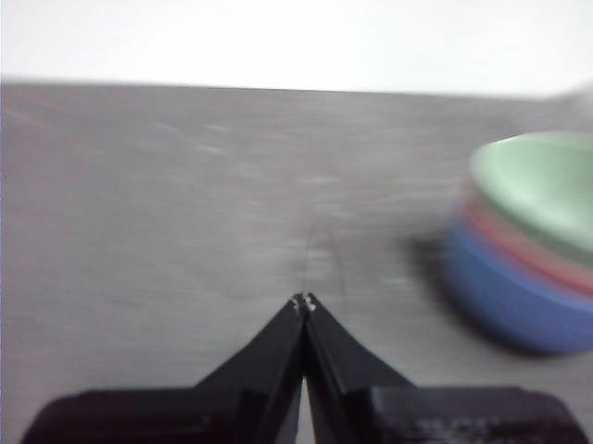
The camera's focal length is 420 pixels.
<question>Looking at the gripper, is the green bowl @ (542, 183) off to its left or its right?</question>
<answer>Right</answer>
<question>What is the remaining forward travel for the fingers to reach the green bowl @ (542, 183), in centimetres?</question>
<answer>About 22.0 centimetres</answer>
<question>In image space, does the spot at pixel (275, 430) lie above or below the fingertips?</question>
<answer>Below</answer>
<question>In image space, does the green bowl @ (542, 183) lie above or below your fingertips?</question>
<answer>Above</answer>
